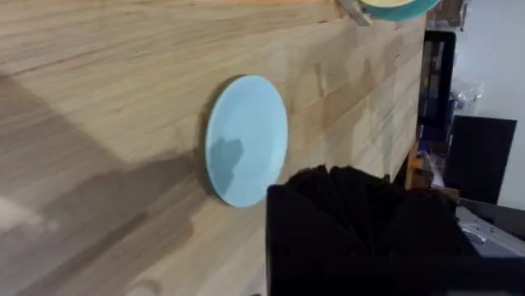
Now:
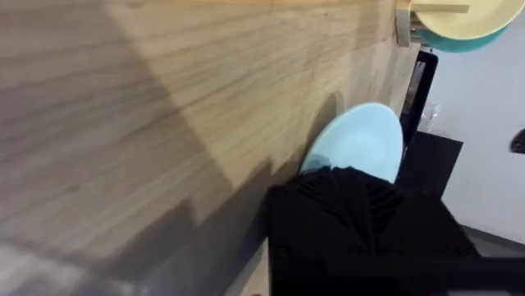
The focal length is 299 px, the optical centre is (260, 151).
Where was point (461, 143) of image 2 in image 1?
[513, 121]
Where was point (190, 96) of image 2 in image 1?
[28, 65]
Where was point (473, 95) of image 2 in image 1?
[520, 67]
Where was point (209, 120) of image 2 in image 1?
[56, 82]
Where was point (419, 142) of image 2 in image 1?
[464, 127]
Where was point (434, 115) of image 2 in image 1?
[478, 96]
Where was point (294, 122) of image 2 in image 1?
[180, 92]
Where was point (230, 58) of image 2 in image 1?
[66, 40]
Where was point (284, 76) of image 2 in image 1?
[146, 53]
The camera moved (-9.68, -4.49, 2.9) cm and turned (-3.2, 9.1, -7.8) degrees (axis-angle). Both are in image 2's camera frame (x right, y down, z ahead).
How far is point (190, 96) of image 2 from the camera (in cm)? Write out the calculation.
Match in image 1: (28, 65)
Lens distortion: small
Without the rotation = (28, 65) rotated by (3.2, -9.1, 7.8) degrees = (-48, -8)
Disparity in x = -48 − 190 = -238 px
Pixels from centre = -48 − 260 = -308 px
Depth = (focal length × move right − pixels from centre × move ahead) ÷ disparity = (299 × (-9.68) − (-308) × 2.9) ÷ (-238) = (-2894.32 − (-893.2)) ÷ (-238) = -2001.12 ÷ (-238) = 8.4 cm
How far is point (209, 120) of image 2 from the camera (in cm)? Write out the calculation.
Match in image 1: (56, 82)
Lens distortion: small
Without the rotation = (56, 82) rotated by (3.2, -9.1, 7.8) degrees = (-13, 18)
Disparity in x = -13 − 209 = -222 px
Pixels from centre = -13 − 260 = -273 px
Depth = (focal length × move right − pixels from centre × move ahead) ÷ disparity = (299 × (-9.68) − (-273) × 2.9) ÷ (-222) = (-2894.32 − (-791.7)) ÷ (-222) = -2102.62 ÷ (-222) = 9.5 cm
